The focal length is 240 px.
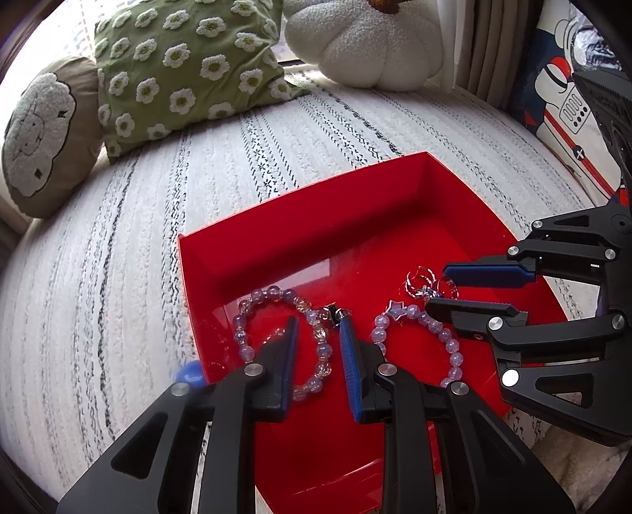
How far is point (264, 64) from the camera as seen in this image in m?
0.295

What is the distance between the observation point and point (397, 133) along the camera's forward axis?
285 mm

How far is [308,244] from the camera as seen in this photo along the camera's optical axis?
185mm

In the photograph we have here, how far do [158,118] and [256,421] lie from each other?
43.1 cm

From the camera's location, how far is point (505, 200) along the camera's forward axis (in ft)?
0.717

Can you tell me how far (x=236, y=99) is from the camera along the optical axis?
308 mm

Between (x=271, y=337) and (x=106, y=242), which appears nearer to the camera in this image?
(x=271, y=337)

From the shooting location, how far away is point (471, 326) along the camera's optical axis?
0.096 metres

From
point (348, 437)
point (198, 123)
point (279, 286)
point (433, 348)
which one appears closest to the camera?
point (348, 437)

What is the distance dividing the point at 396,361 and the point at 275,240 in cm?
11.7

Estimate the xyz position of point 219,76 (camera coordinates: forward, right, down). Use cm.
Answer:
(27.3, -14.9, -28.9)

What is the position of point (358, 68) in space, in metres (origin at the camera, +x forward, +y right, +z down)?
(0.321, 0.076, -0.341)

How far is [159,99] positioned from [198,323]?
0.382 meters

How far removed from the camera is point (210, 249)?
15.1 cm

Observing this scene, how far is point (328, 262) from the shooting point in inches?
7.17

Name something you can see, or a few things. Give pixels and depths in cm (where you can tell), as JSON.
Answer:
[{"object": "green daisy cushion", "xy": [185, 67]}, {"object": "small dark charm", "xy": [335, 313]}, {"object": "printed cushion", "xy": [564, 118]}, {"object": "pale purple bead bracelet", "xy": [261, 295]}, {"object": "star bead", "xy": [396, 311], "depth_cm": 15.4}, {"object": "red square tray", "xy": [316, 220], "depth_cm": 17.8}]

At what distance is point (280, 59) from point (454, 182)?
0.567 metres

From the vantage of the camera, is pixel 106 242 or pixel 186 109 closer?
pixel 106 242
